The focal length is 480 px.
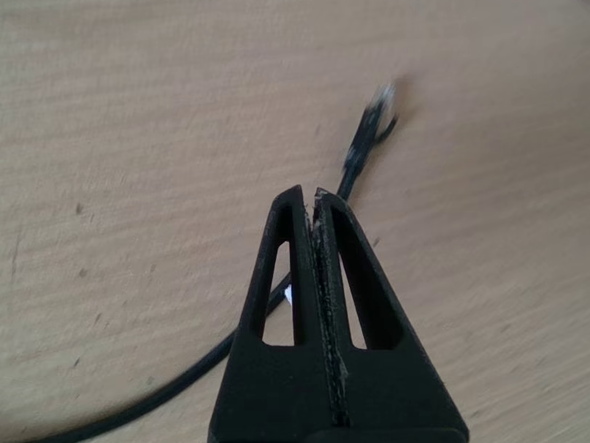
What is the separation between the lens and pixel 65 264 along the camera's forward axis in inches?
6.02

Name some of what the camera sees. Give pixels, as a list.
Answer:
- ethernet cable (150, 404)

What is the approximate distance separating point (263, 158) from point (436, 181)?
0.072 m

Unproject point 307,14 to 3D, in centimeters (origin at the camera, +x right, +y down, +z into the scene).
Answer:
(0.4, -8.2, 18.9)

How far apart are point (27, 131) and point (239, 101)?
74 mm

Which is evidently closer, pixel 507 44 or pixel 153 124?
pixel 153 124

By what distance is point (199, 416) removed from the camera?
0.161 metres

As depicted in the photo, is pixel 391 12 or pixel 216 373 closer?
pixel 216 373

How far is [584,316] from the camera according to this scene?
0.211 m

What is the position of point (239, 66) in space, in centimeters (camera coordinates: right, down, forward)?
(-2.1, -5.8, 17.7)

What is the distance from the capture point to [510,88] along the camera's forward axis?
0.216 metres

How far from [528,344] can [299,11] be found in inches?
6.47

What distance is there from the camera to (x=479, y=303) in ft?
0.644

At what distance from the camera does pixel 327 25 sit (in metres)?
0.192

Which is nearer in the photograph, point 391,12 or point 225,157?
point 225,157

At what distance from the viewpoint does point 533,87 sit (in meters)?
0.221

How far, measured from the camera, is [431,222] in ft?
0.636

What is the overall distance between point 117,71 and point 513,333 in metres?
0.185
